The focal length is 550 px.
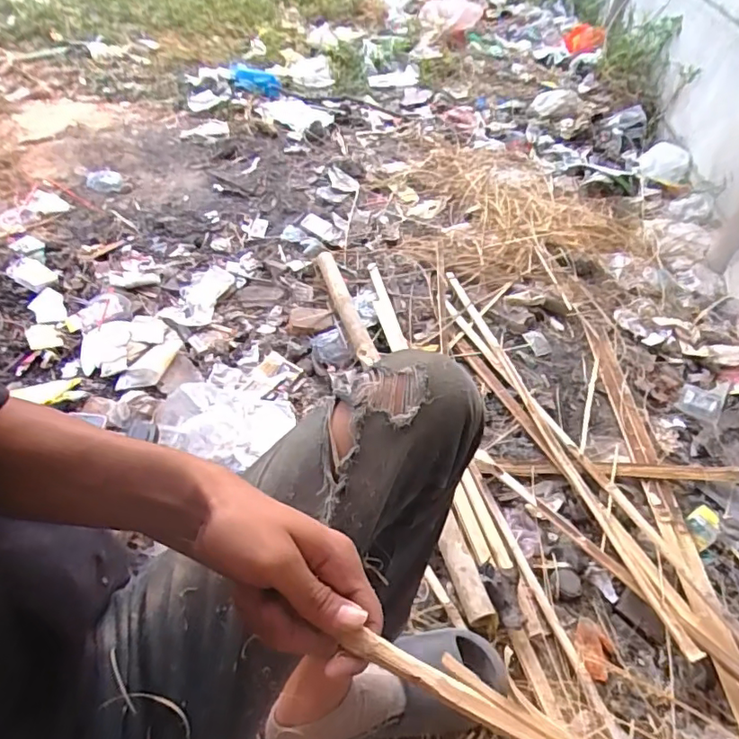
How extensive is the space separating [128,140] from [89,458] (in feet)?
4.926

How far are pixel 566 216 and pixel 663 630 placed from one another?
3.608 ft

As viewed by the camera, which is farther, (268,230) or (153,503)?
(268,230)

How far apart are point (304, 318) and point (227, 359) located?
7.51 inches

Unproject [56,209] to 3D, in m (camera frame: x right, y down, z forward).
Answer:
(-0.798, -0.409, 1.405)

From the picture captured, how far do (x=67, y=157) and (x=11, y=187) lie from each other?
178mm

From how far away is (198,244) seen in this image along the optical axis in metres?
1.391

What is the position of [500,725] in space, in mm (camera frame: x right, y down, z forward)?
(65, 177, 274)

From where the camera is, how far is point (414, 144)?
1.801 m

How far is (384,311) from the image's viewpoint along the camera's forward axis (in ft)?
4.189

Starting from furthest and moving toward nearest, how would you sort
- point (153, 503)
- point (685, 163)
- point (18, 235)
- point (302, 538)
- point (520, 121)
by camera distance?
point (520, 121), point (685, 163), point (18, 235), point (153, 503), point (302, 538)

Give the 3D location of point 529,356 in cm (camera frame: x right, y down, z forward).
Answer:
(35.5, -2.9, 122.0)

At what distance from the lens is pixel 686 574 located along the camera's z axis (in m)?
0.878

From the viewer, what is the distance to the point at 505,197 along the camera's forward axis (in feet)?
5.249

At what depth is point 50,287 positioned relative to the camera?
4.071 ft

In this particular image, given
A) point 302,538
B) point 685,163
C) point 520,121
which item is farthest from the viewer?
point 520,121

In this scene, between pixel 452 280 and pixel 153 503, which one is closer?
pixel 153 503

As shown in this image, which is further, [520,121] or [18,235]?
[520,121]

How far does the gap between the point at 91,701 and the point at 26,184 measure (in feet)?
4.714

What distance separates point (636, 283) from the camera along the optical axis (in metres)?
1.441

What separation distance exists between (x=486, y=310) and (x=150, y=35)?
169.2 cm

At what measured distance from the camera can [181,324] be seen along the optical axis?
1.200m

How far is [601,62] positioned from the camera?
226.8 cm
